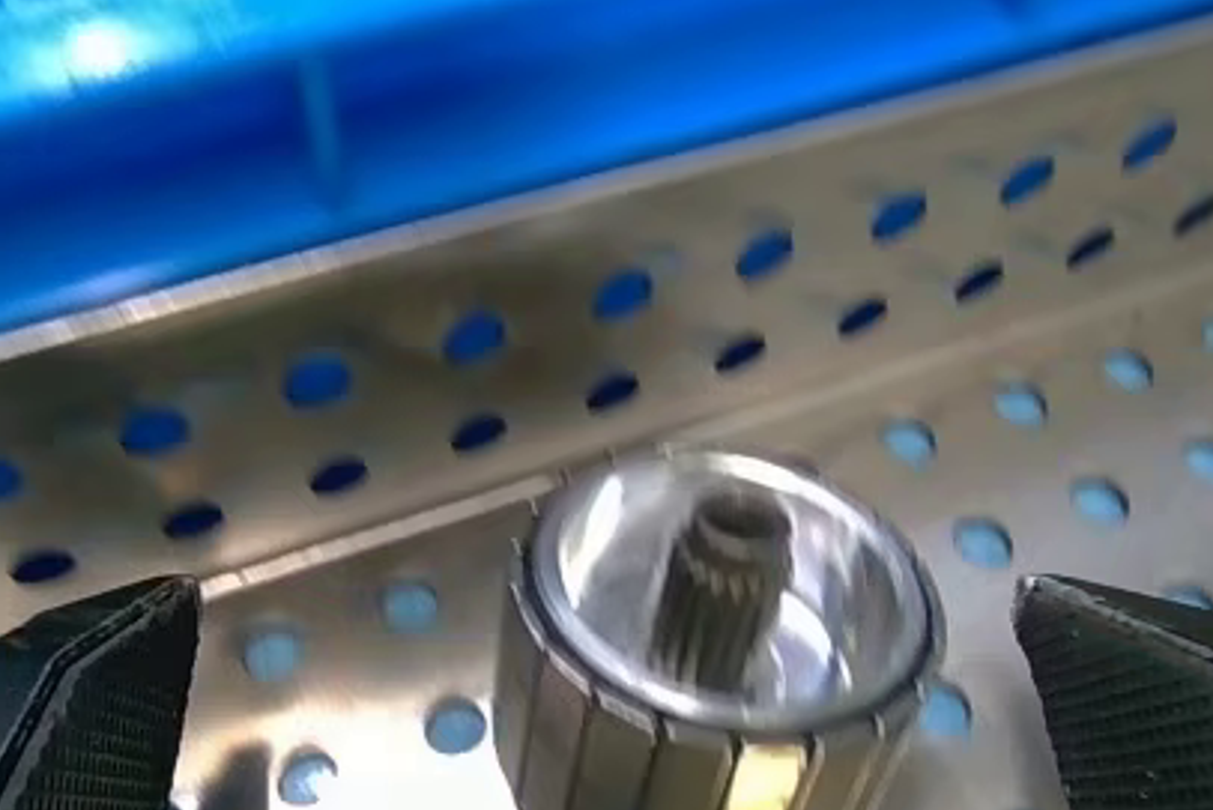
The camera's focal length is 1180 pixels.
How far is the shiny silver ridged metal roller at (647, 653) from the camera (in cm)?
9.2
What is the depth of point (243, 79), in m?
0.088
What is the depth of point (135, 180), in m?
0.093
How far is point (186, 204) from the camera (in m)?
0.093
